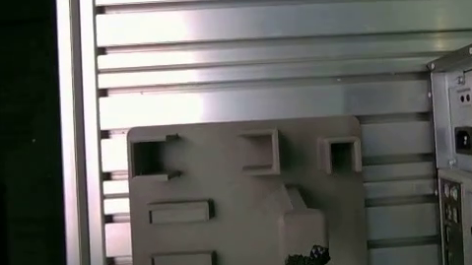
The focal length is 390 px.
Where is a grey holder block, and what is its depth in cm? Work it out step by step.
Location: (337, 153)
Opposite edges: (319, 156), (361, 154)
Apparent span = √((361 − 319)² + (156 − 154)²) = 42 px
Real span ≈ 3.6 cm
Depth = focal length × real span ÷ apparent span = 390 × 3.6 ÷ 42 = 33.4 cm
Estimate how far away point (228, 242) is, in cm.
36.0
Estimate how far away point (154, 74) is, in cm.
37.1
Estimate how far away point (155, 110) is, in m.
0.369
